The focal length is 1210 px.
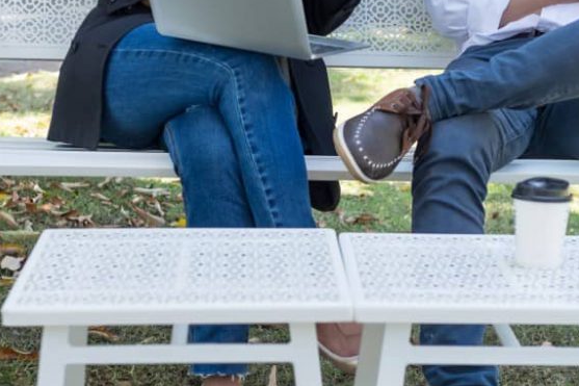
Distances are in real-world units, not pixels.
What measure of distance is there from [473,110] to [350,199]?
1851mm

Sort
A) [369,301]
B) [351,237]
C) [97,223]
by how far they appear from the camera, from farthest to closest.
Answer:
[97,223], [351,237], [369,301]

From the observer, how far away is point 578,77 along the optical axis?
235 cm

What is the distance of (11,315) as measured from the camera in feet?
5.33

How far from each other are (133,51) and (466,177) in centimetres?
75

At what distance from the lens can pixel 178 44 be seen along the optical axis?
8.20ft

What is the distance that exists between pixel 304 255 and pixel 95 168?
27.6 inches

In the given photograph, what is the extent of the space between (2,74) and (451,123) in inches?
172

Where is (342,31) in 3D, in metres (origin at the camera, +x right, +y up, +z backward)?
(0.14, 0.42, -3.14)

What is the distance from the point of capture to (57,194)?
404 cm

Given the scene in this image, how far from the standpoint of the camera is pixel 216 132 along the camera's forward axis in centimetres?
241

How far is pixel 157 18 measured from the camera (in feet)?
7.96

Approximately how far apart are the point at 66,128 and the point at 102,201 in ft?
4.69

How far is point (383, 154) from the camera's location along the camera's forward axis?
2331mm

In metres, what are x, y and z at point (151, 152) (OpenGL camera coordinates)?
(-0.28, 0.08, -2.47)

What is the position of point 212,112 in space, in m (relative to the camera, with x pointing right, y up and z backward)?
(-0.16, 0.16, -2.46)

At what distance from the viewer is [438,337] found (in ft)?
6.90

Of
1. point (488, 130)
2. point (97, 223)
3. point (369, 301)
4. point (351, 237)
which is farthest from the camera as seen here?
point (97, 223)

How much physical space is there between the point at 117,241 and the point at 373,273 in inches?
16.6

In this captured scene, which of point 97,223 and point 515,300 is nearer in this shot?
point 515,300

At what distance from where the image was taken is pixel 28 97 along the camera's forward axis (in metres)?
5.57

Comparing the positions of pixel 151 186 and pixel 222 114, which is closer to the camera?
pixel 222 114

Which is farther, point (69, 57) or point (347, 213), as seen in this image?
point (347, 213)
